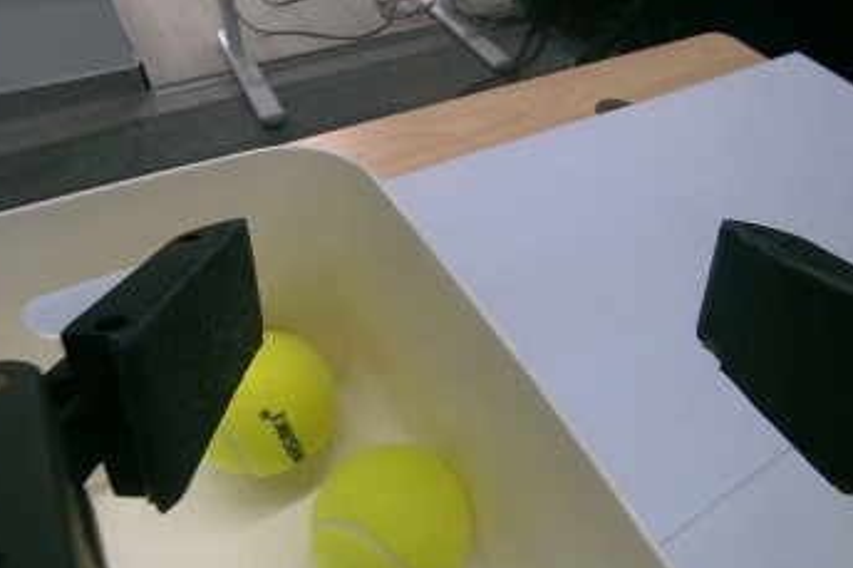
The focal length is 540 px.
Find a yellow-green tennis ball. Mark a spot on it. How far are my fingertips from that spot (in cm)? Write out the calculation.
Where the fingertips would meet: at (469, 271), depth ≈ 10.8 cm
Yellow-green tennis ball: at (390, 512), depth ≈ 20.6 cm
Ahead = object depth - fingertip depth = 20.6 - 10.8 = 9.8 cm
Right of the fingertips ≈ -2.6 cm
Down from the fingertips ≈ 8.8 cm
Distance = √(ahead² + right² + down²) = √(9.8² + (-2.6)² + 8.8²) = 13.4 cm
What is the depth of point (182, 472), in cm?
7.5
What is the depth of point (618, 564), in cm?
14.0
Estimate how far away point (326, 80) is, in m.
1.70
